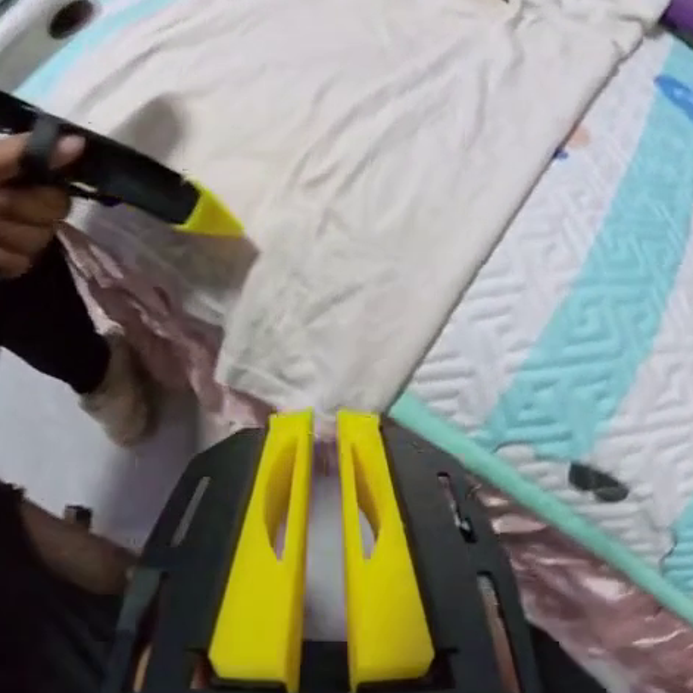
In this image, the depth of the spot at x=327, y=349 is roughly 25 centimeters.
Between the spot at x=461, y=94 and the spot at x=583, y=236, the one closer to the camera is the spot at x=583, y=236.
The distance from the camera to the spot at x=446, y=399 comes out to 24 centimeters.
